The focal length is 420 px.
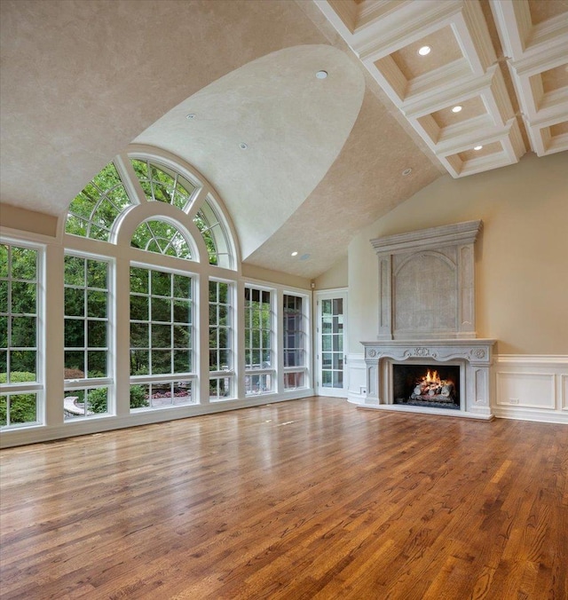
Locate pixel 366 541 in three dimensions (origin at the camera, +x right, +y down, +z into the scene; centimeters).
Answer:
(51, 149, 259)

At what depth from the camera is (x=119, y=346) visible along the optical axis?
613 cm

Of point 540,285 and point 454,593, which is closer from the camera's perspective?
point 454,593

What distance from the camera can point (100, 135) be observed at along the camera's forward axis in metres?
4.75

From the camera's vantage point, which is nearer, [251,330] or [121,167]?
[121,167]

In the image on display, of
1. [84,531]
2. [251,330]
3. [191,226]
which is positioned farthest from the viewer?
[251,330]

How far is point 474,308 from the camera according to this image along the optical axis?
711cm

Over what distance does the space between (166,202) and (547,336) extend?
6455 mm

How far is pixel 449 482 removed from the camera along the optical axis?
370 cm

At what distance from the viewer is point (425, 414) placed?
7207 millimetres

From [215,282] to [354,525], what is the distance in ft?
18.7

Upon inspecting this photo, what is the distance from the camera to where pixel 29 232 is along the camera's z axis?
5289 millimetres

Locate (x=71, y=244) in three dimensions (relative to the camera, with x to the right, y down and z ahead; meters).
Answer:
(-2.89, -0.75, 5.71)

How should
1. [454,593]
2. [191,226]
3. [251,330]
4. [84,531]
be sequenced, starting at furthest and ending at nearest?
[251,330], [191,226], [84,531], [454,593]

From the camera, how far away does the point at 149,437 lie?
5.55 m

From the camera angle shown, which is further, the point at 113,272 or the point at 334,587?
the point at 113,272

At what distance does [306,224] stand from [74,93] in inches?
175

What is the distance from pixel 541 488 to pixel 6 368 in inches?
230

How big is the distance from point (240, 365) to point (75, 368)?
3.15m

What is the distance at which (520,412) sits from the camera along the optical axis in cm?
666

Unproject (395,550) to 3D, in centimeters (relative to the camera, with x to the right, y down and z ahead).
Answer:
(66, 148, 248)

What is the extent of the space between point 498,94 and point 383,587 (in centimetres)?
508

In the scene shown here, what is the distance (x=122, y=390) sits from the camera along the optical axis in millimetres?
6141
